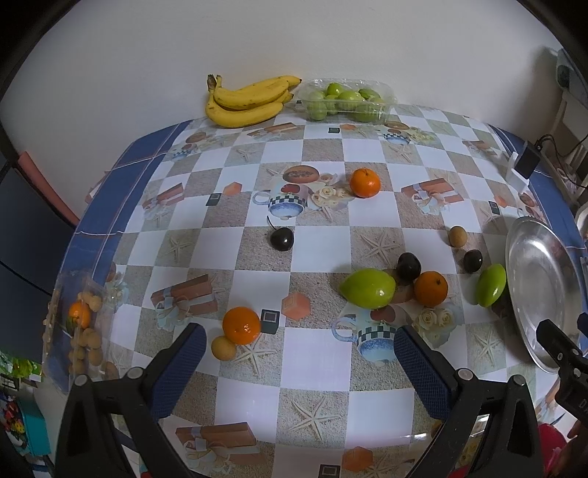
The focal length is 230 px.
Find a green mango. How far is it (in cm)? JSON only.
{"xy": [368, 288], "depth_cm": 19.8}
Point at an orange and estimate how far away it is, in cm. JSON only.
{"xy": [241, 324], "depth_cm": 19.8}
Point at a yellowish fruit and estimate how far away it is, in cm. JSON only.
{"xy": [223, 349], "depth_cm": 19.6}
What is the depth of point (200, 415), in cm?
18.3
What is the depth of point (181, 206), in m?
0.322
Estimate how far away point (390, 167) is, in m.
0.308
